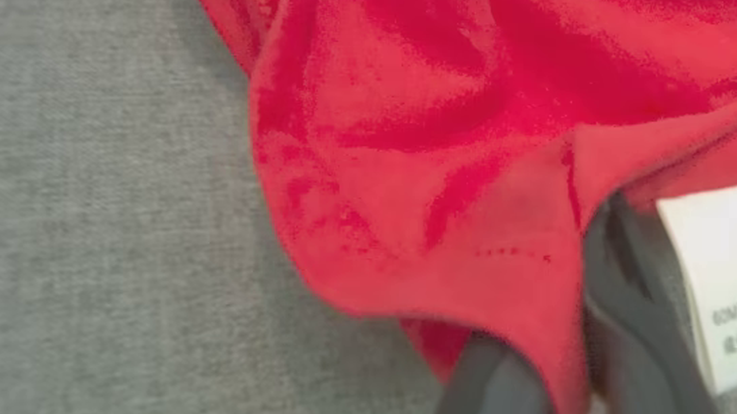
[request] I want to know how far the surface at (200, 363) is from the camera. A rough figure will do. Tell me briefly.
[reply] 122 millimeters.
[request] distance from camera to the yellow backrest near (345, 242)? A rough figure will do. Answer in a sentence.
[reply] I don't see a yellow backrest.
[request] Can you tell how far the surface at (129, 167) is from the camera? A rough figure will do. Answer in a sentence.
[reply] The camera is 140 millimeters from the surface at (129, 167).
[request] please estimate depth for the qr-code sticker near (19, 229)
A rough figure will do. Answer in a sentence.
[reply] The camera can't see the qr-code sticker from here.
